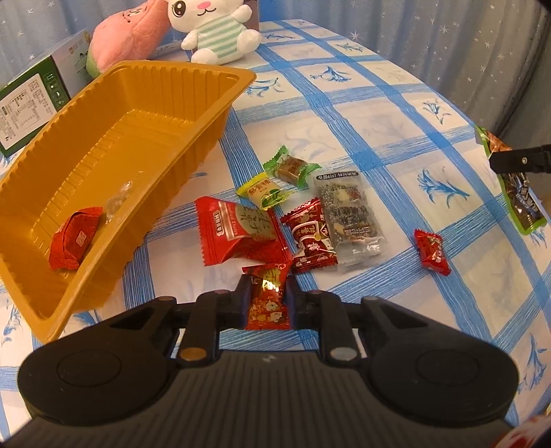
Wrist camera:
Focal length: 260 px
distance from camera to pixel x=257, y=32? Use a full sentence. The distance from the camera to pixel x=257, y=32 is 31.3cm.
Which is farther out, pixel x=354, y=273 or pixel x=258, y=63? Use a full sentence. Comparing how far pixel x=354, y=273 and pixel x=258, y=63 are from the camera, the farther is pixel x=258, y=63.
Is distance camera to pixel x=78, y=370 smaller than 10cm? Yes
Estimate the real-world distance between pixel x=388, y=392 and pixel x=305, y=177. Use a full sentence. Going straight from pixel x=388, y=392 to pixel x=305, y=177 covers 18.7cm.
